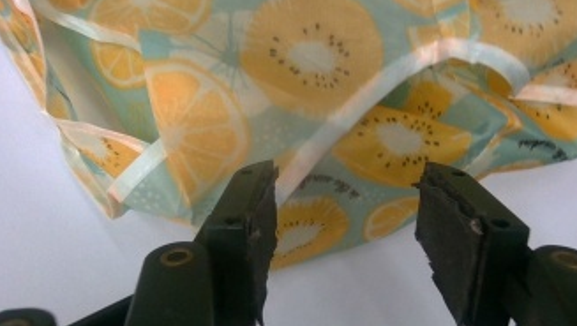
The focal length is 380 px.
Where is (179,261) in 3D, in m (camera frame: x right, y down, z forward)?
(-0.019, 0.018, 0.069)

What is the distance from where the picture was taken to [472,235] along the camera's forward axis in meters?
0.072

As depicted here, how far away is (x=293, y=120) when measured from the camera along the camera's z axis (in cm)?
12.9

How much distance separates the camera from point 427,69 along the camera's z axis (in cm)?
14.7

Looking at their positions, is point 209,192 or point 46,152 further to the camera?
point 46,152

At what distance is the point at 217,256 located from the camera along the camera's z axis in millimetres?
74

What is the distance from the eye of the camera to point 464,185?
8.6 centimetres

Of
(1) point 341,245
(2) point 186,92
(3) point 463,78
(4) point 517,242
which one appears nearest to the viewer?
(4) point 517,242

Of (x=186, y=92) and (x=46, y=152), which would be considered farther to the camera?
(x=46, y=152)

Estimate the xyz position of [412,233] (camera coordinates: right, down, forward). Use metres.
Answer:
(0.066, 0.038, 0.200)

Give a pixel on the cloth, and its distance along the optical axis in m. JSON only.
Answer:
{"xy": [307, 51], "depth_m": 0.132}

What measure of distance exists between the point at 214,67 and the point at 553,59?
0.121 meters

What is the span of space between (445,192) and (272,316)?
0.129m

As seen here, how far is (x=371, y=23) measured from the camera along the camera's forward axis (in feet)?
0.427

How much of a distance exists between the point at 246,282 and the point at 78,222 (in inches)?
5.47

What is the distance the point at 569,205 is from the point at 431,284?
0.320 ft

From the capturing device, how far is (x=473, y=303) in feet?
0.244

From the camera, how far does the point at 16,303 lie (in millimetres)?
175
